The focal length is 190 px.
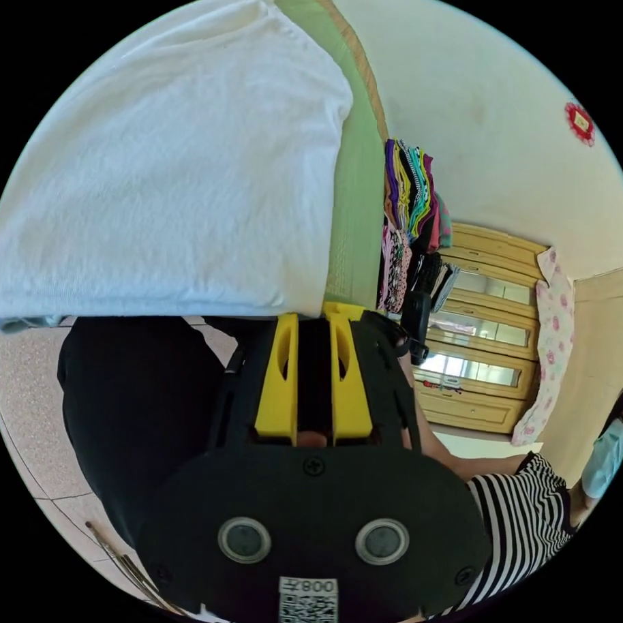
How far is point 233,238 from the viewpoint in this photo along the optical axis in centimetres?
12.2

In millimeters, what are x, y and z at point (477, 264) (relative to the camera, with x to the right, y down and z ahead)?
(1766, -525, 1560)

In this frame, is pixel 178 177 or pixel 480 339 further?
pixel 480 339

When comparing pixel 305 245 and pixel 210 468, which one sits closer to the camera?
pixel 210 468

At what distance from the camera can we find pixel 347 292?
0.498 meters

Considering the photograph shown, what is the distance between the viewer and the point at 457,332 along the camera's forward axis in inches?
69.02

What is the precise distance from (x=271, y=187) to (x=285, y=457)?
0.185 m

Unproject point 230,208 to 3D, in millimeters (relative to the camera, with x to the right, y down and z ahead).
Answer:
(-55, -71, 114)

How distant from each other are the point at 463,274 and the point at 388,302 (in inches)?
56.56

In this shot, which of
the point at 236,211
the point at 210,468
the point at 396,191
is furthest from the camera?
the point at 396,191

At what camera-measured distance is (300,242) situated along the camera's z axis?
0.670ft

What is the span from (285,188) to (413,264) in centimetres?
161.7

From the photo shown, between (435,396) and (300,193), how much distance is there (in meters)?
2.397

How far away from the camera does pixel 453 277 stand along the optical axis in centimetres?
139.3

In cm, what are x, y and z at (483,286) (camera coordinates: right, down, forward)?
(186.5, -29.8, 157.4)

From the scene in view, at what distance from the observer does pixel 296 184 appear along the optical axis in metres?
0.186

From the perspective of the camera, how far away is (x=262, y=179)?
0.136m

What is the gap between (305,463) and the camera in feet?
0.152

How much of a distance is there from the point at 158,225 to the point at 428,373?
2.467 metres

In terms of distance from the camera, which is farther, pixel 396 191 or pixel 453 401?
pixel 453 401

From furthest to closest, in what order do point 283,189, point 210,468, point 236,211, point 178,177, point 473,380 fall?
point 473,380
point 283,189
point 236,211
point 178,177
point 210,468

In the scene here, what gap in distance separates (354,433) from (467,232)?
249.0 centimetres

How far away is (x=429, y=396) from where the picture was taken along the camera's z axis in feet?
5.975
